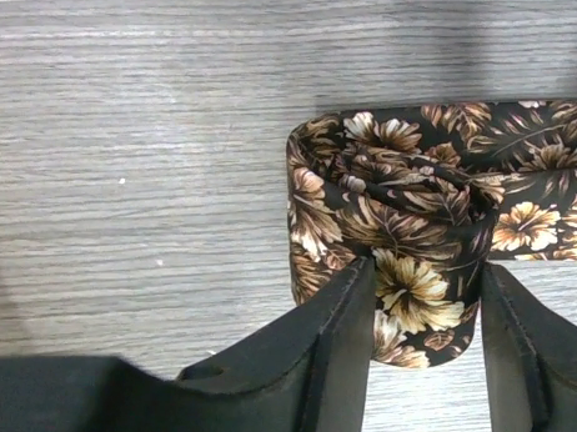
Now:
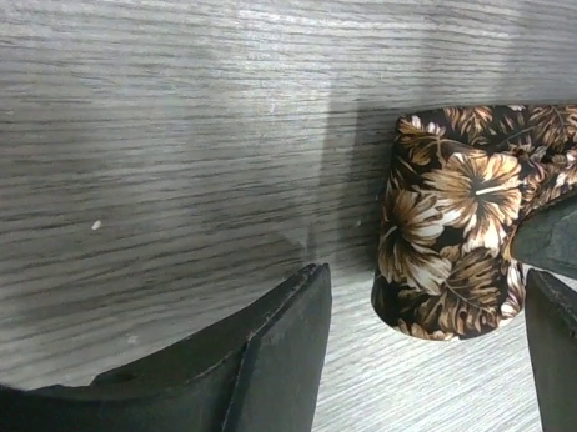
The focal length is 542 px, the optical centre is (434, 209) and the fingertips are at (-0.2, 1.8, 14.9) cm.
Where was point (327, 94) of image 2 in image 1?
[281, 92]
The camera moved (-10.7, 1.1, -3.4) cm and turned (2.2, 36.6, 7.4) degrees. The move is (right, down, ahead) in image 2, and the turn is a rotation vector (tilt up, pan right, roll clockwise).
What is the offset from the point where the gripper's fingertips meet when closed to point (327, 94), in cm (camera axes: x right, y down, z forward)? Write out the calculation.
Same point in image 1: (281, 92)
Lens distortion: small
Without the rotation = (281, 92) rotated by (-2.2, -36.6, -7.4) degrees = (-289, 117)
Parallax in x = -289 - 327 = -616 px
Pixels from centre = -289 - 434 = -723 px
Depth = (focal length × move right - pixels from centre × move ahead) / parallax = (542 × (-10.7) - (-723) × (-3.4)) / (-616) = (-5799.4 - 2458.2) / (-616) = -8257.6 / (-616) = 13.4 cm
Right of the camera = (x - centre x) × depth / focal length = (327 - 434) × 13.4 / 542 = -2.6 cm
Down from the camera = (y - centre y) × depth / focal length = (94 - 209) × 13.4 / 542 = -2.8 cm
From the fingertips = (right, down, depth) - fingertips = (-2.6, -2.8, 13.4) - (-0.2, 1.8, 14.9) = (-2.4, -4.6, -1.5) cm
Between the fingers? no
